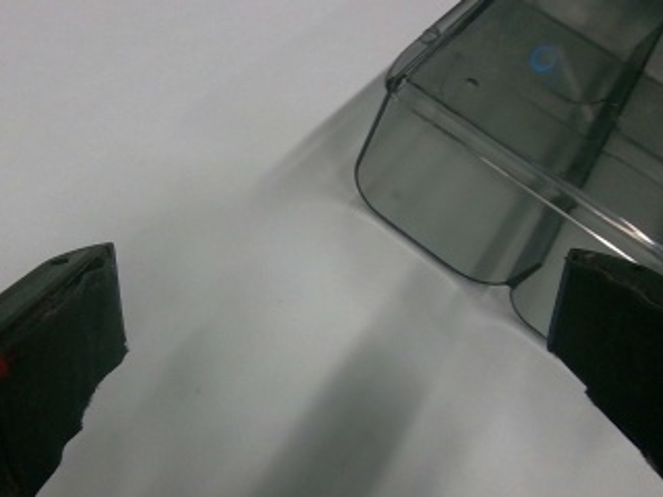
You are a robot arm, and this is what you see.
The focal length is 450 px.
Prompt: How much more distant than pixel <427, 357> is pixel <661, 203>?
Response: 2.3 inches.

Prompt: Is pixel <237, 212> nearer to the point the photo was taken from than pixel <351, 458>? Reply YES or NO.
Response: NO.

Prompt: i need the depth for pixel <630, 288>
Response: 3.0 inches.

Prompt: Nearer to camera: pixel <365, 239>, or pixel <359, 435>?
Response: Pixel <359, 435>.

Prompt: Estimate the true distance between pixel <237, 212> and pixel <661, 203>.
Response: 6.8 inches.

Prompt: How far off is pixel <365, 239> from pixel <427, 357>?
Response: 1.6 inches.

